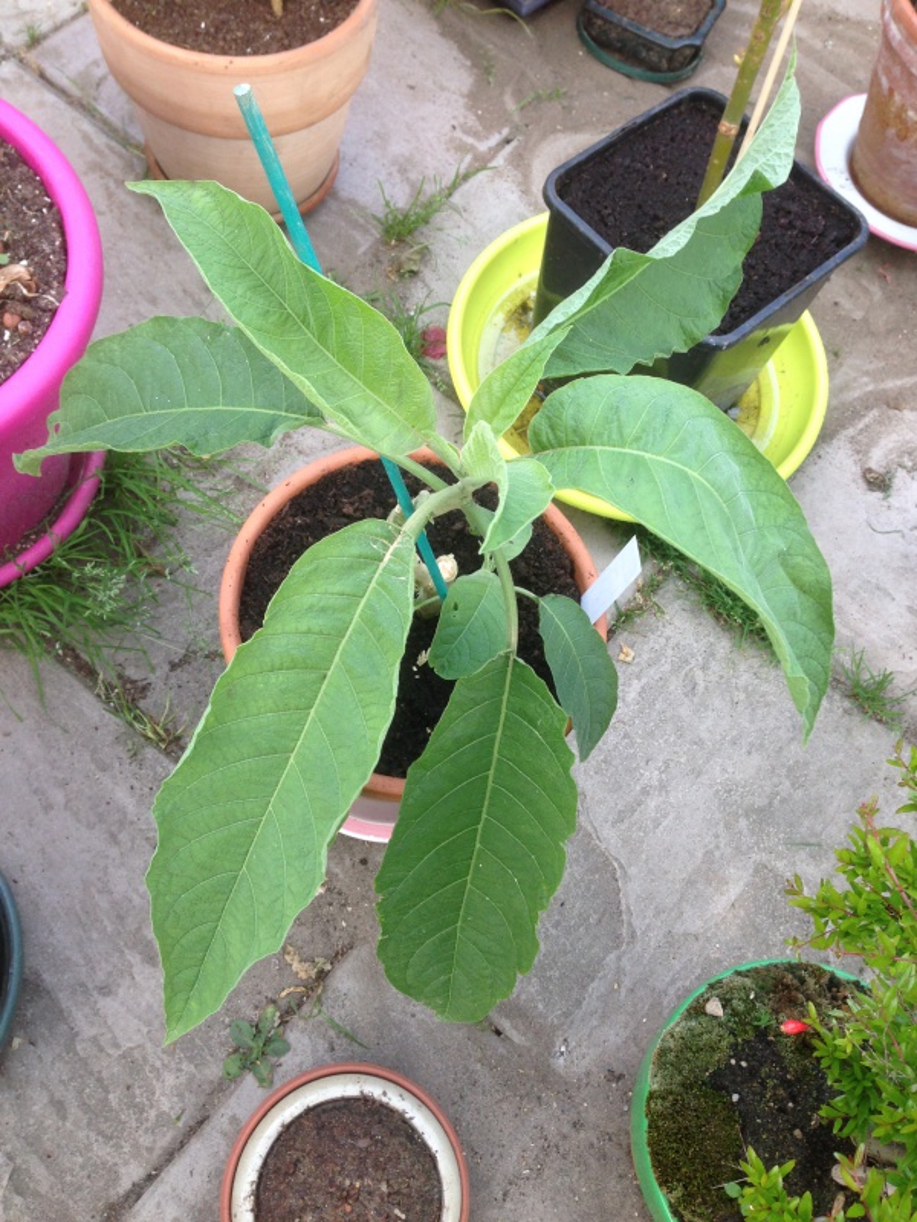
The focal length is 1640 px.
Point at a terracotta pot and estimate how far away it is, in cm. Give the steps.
Location: (231, 587)
Endpoints: (320, 459), (390, 837)
Apparent span = √((390 − 320)² + (837 − 459)²) = 384 px
True span ≈ 26.3 cm
Distance from the camera = focal length × true span / apparent span = 1640 × 26.3 / 384 = 112.3 cm
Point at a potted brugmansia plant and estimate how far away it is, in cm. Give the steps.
Location: (364, 593)
Endpoints: (173, 1036), (784, 89)
Apparent span = √((784 − 173)² + (1036 − 89)²) = 1127 px
True span ≈ 56.7 cm
Distance from the camera = focal length × true span / apparent span = 1640 × 56.7 / 1127 = 82.5 cm
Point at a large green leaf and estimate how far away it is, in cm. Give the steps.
Location: (275, 767)
Endpoints: (170, 1037), (381, 524)
Apparent span = √((381 − 170)² + (1037 − 524)²) = 555 px
True span ≈ 26.9 cm
Distance from the camera = focal length × true span / apparent span = 1640 × 26.9 / 555 = 79.5 cm
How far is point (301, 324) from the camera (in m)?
0.812
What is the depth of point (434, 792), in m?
0.938
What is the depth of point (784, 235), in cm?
130.7
